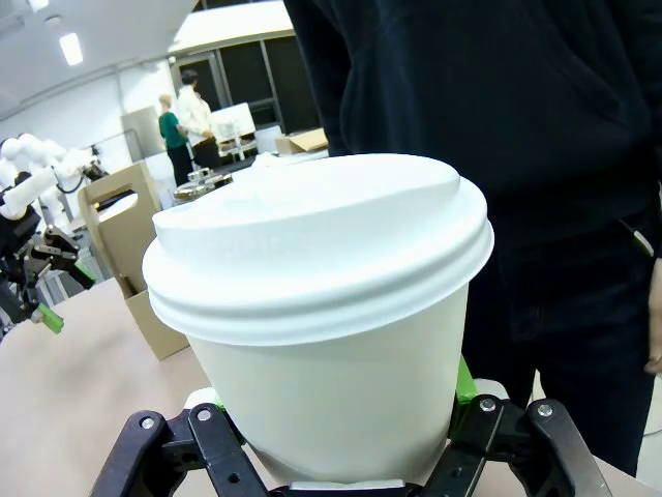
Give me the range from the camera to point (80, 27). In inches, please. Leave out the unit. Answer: 106.7
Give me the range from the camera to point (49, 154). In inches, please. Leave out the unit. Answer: 67.1
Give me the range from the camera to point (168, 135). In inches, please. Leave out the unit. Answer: 162.0
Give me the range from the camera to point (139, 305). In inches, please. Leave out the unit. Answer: 15.7
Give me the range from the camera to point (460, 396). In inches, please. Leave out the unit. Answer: 4.1
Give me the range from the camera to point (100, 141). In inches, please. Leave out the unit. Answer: 198.8
